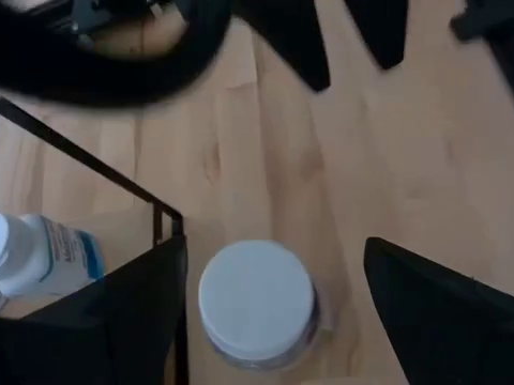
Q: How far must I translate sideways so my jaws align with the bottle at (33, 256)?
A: 5.5 inches to the left.
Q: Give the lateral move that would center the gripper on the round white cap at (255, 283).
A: 0.3 inches to the left.
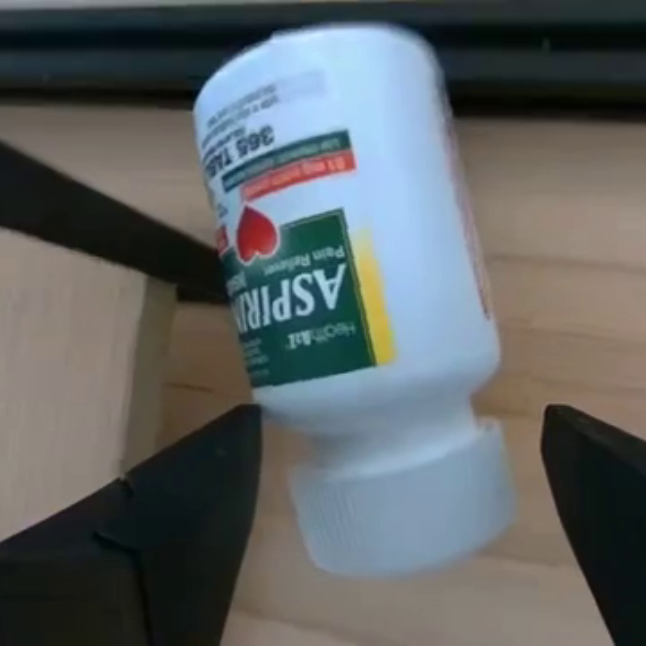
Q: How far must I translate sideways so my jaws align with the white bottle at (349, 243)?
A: 0.4 inches to the left.
